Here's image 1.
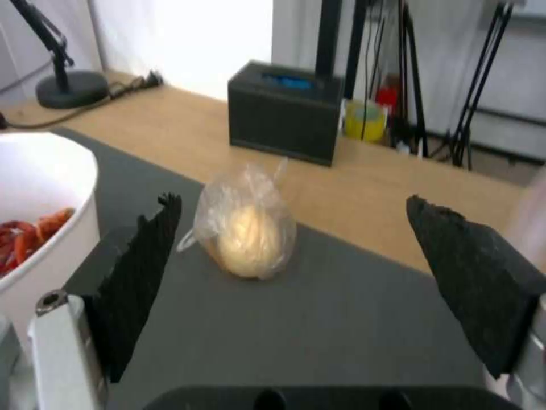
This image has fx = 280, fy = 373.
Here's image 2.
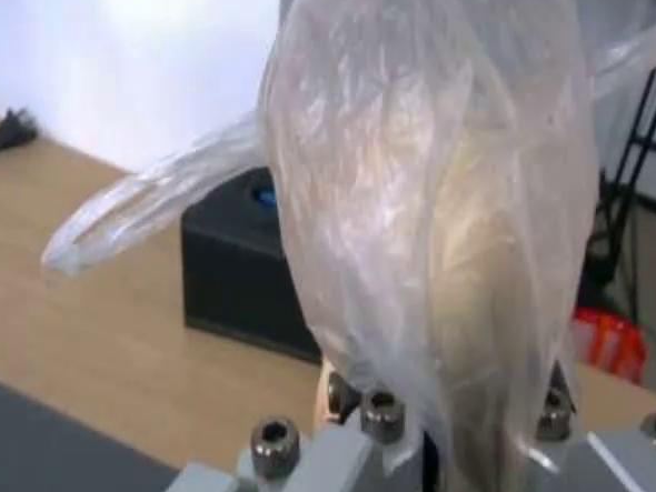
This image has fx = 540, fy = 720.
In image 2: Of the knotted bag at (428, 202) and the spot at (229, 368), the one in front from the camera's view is the knotted bag at (428, 202).
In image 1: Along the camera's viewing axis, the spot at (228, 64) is 26.0 in out.
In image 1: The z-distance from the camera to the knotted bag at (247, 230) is 12.3 in.
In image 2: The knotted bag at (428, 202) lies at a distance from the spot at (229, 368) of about 17.4 in.
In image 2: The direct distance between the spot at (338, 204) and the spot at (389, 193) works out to 0.4 in.
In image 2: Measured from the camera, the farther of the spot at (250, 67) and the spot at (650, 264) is the spot at (650, 264).
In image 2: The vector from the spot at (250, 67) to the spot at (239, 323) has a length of 8.2 in.
